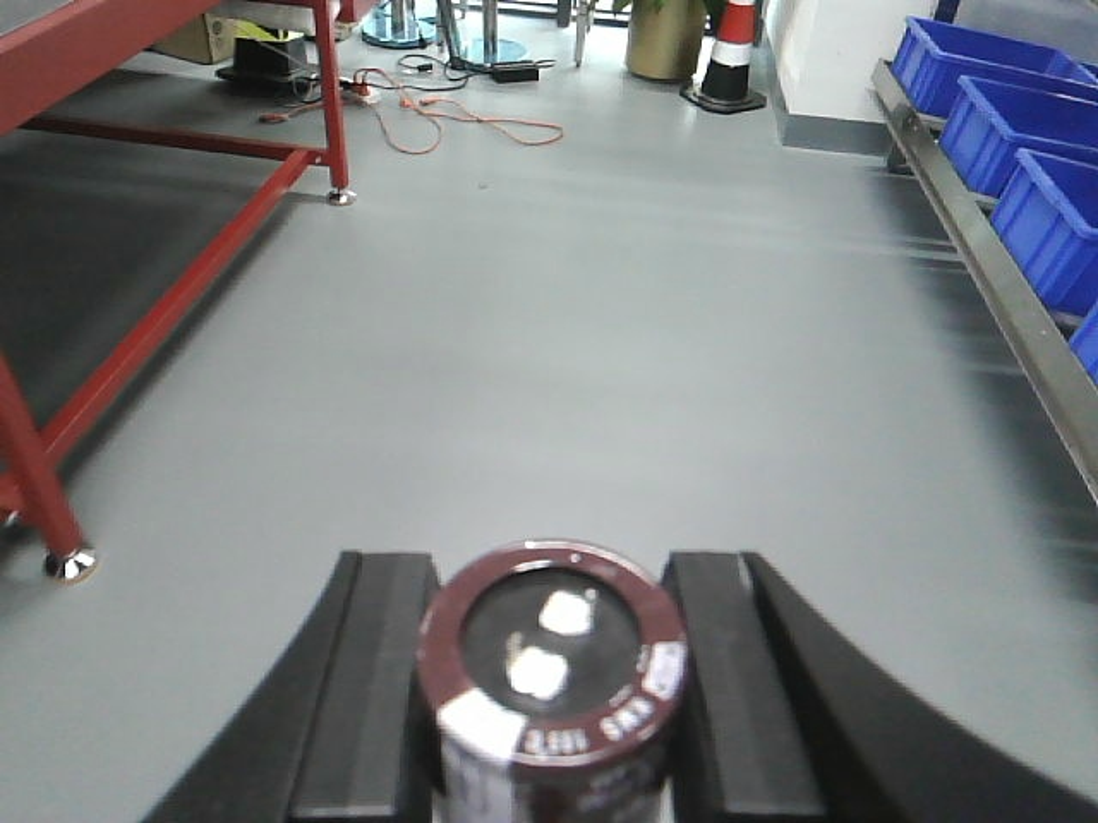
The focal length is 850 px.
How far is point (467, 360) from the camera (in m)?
1.891
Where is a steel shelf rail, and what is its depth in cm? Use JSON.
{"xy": [1066, 390], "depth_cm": 135.9}
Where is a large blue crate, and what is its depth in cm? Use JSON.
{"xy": [1047, 213], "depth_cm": 156.3}
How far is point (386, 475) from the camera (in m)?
1.595
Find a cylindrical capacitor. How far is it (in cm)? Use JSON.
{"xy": [555, 643], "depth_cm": 10.6}
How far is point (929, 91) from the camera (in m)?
2.269
